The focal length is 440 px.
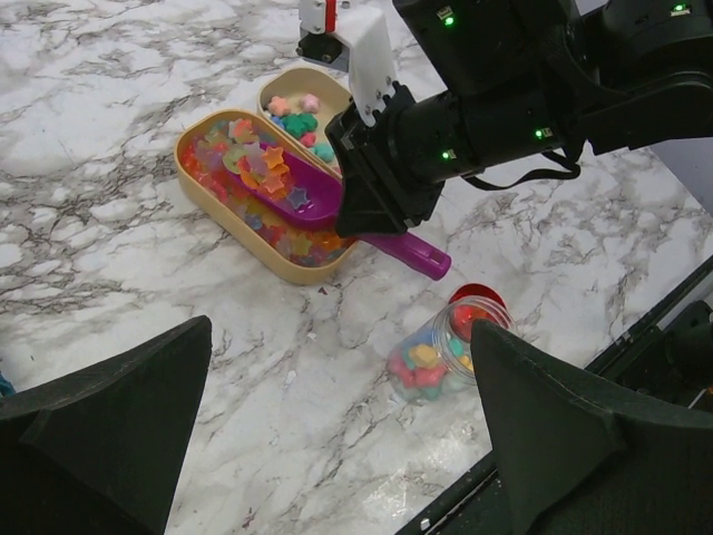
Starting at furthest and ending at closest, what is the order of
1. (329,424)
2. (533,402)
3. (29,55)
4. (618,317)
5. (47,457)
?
1. (618,317)
2. (29,55)
3. (329,424)
4. (533,402)
5. (47,457)

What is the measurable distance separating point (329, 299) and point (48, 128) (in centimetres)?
31.4

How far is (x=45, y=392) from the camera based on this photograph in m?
0.083

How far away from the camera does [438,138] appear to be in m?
0.277

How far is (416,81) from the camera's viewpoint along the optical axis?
585 millimetres

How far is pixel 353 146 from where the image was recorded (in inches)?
11.42

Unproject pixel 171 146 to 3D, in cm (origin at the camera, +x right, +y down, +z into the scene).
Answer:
(-19.3, -12.9, 44.2)

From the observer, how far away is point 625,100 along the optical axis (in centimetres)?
20.4

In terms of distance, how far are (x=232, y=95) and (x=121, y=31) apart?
0.463 feet

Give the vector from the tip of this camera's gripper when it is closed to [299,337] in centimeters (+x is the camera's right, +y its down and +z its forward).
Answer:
(-4.9, 4.0, 24.9)

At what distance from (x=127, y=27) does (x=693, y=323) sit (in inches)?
29.94

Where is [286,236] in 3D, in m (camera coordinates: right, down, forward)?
(-0.069, -0.034, 0.411)

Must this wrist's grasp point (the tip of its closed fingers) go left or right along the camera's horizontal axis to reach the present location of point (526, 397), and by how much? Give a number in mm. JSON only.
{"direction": "right", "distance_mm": 45}

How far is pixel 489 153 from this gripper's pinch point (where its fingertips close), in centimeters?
17.3

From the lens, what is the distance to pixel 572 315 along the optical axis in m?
0.495

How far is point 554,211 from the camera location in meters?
0.557

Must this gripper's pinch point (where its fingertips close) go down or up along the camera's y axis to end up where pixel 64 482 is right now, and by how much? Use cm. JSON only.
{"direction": "down", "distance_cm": 1.7}

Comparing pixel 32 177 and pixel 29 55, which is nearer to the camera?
pixel 32 177

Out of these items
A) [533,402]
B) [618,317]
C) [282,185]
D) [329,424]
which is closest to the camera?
[533,402]

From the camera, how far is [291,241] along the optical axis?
0.411 m

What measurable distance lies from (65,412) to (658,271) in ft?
2.173

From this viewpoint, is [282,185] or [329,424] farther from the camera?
[282,185]

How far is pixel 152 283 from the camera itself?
381 millimetres

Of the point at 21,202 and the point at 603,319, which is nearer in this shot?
the point at 21,202

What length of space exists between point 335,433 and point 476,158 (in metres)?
0.249

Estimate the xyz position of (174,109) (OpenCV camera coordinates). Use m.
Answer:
(-0.198, -0.173, 0.461)

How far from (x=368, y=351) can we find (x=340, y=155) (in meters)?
0.188
